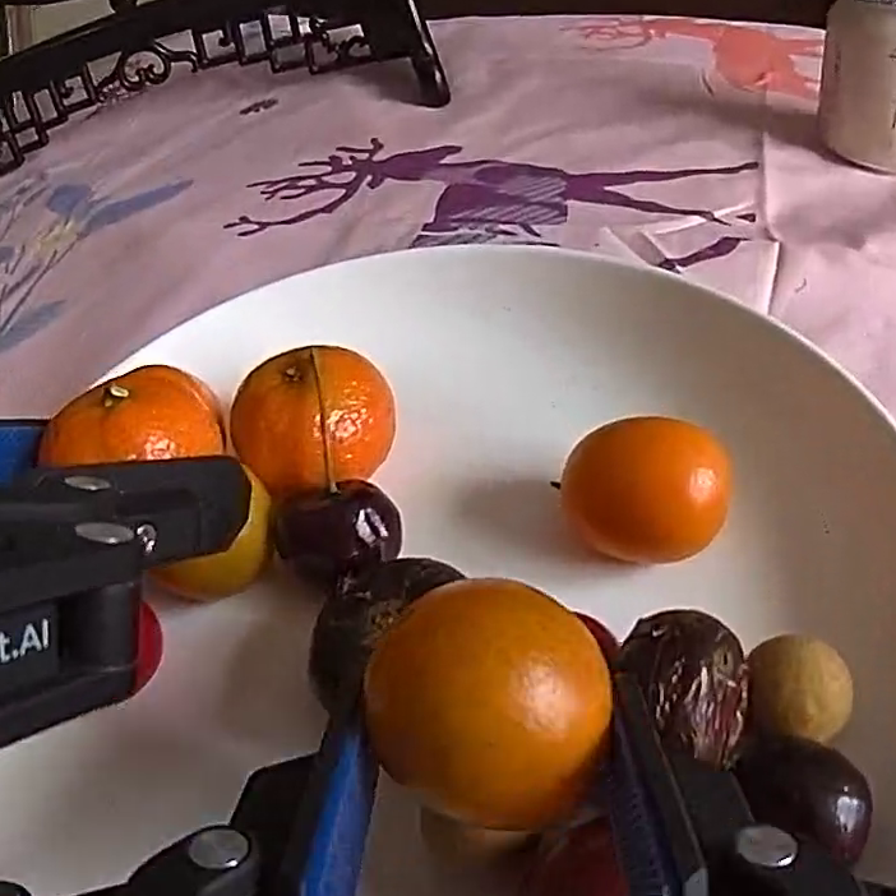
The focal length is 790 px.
Judging by the image, how wide do you think the orange @ (488, 691) is?
3.5 cm.
Find the distance between the can @ (885, 40) and the camera.
28.5 cm.
